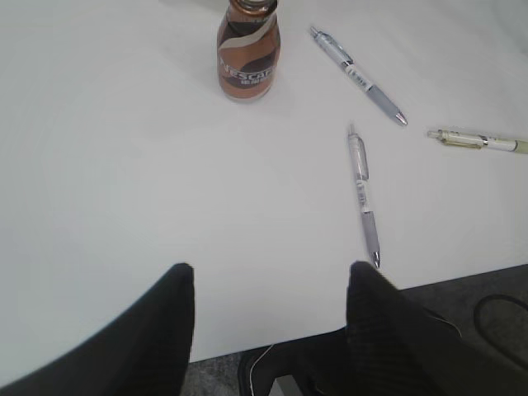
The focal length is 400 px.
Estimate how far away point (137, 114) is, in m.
0.411
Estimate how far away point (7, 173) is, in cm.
38.6
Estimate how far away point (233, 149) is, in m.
0.413
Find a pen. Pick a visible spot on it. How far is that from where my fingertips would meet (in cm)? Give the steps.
Where the fingertips would meet: pixel (272, 291), depth: about 12.0 cm
Pen: pixel (325, 40), depth: about 44.5 cm
Ahead = object depth - fingertip depth = 44.5 - 12.0 = 32.5 cm
Right of the fingertips: about 6.4 cm
Down from the fingertips: about -18.9 cm
Straight-line distance = sqrt(ahead^2 + right^2 + down^2) = sqrt(32.5^2 + 6.4^2 + (-18.9)^2) = 38.1 cm
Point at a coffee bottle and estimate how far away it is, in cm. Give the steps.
Pixel: (248, 41)
Edge pixels: (218, 50), (280, 50)
Size in the image = 280 - 218 = 62 px
True size: about 5.4 cm
Distance from the camera = focal length * true size / size in the image = 400 * 5.4 / 62 = 34.8 cm
